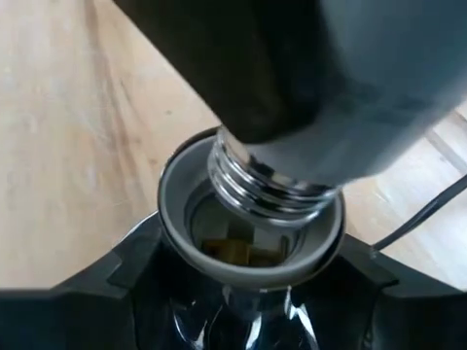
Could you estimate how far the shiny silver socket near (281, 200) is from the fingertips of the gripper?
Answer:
1.9 in.
